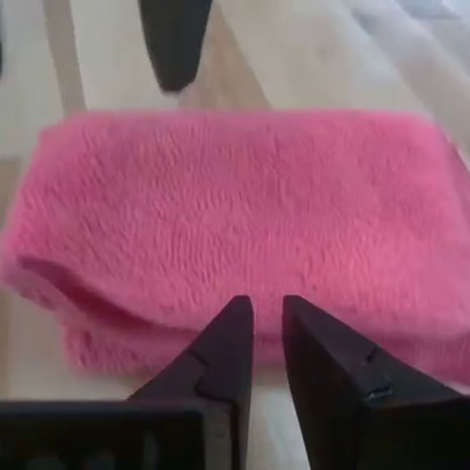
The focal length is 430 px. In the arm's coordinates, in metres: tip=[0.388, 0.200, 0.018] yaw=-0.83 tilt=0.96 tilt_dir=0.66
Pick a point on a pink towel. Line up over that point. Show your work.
Pink towel: pixel (182, 209)
Spot straight below the gripper: (245, 359)
Gap right in the picture ≈ -0.025 m
Gap up in the picture ≈ 0.041 m
Picture right, in the arm's axes = (cos(yaw), sin(yaw)) = (cos(-0.83), sin(-0.83)) = (0.675, -0.738)
Picture up, in the arm's axes = (-sin(yaw), cos(yaw)) = (0.738, 0.675)
Move = gap right × picture right + gap up × picture up = -0.025 × (0.675, -0.738) + 0.041 × (0.738, 0.675) = (0.013, 0.046) m
Goal = tip + move = (0.388, 0.200) + (0.013, 0.046) = (0.401, 0.246) m
Length of the move = √(0.013² + 0.046²) = 0.048 m
Lined up before the move (within 0.02 m)? 0.048 ≥ 0.02, so no
